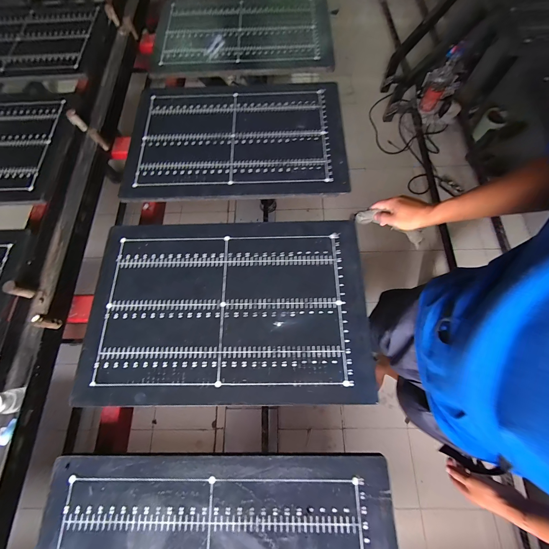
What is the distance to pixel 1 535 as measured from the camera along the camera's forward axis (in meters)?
0.445

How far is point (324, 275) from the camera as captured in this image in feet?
1.855

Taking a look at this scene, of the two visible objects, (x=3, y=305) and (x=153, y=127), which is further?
(x=153, y=127)

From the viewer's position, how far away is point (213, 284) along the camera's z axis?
22.22 inches

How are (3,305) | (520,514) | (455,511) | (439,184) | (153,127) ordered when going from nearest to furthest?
(520,514)
(3,305)
(153,127)
(455,511)
(439,184)

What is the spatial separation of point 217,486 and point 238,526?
0.069 meters

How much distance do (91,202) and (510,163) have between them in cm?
223.9

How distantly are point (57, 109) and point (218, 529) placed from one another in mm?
1168

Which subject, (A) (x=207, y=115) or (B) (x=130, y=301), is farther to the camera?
(A) (x=207, y=115)

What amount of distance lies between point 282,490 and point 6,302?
70.8 centimetres

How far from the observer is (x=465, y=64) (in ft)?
5.217

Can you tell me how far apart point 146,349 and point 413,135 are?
7.187 feet

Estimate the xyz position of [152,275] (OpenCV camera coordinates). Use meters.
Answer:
(-0.279, 0.002, 0.578)

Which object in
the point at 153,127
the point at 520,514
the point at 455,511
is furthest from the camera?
the point at 455,511

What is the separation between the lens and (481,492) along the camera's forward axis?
489mm

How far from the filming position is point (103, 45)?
90.0 centimetres

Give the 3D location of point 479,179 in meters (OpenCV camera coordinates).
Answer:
(1.360, -0.631, 1.669)

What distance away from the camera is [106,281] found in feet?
1.889

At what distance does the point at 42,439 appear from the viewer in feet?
4.341

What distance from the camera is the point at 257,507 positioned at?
1.414 feet

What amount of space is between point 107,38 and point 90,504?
136.4 cm

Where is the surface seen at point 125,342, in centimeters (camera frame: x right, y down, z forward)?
(-31.2, 14.3, 52.9)

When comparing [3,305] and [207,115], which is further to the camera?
[207,115]
